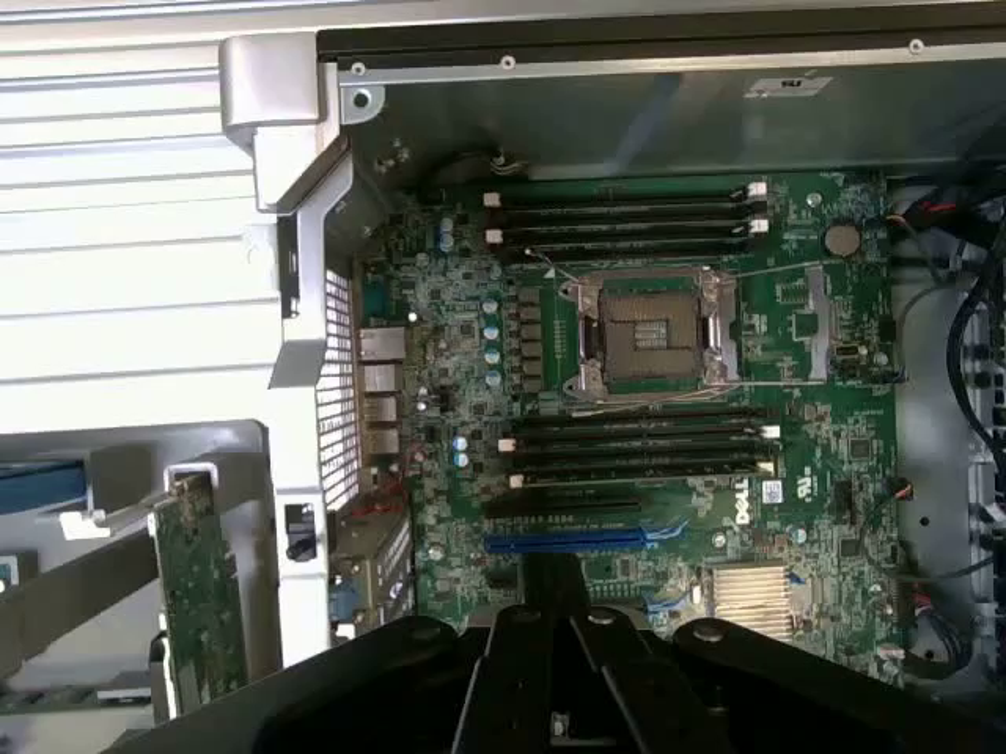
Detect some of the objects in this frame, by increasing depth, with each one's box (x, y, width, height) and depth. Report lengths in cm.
black cable: [946, 221, 60, 258]; 31.6 cm
green circuit board card: [151, 474, 97, 239]; 32.0 cm
black RAM slot: [514, 423, 247, 26]; 34.9 cm
black RAM slot: [487, 203, 280, 26]; 34.9 cm
black RAM slot: [498, 187, 250, 31]; 34.9 cm
black RAM slot: [501, 217, 247, 30]; 35.0 cm
blue expansion slot: [484, 528, 167, 27]; 35.0 cm
black RAM slot: [520, 405, 255, 22]; 35.1 cm
black cable: [915, 605, 56, 69]; 35.1 cm
black RAM slot: [492, 236, 258, 28]; 35.2 cm
black RAM slot: [522, 460, 240, 27]; 35.2 cm
silver heat sink: [712, 561, 80, 81]; 35.2 cm
black RAM slot: [509, 437, 264, 31]; 35.3 cm
green computer motherboard: [357, 173, 542, 509]; 35.3 cm
black RAM slot: [514, 443, 264, 30]; 35.3 cm
black RAM slot: [483, 489, 158, 29]; 35.4 cm

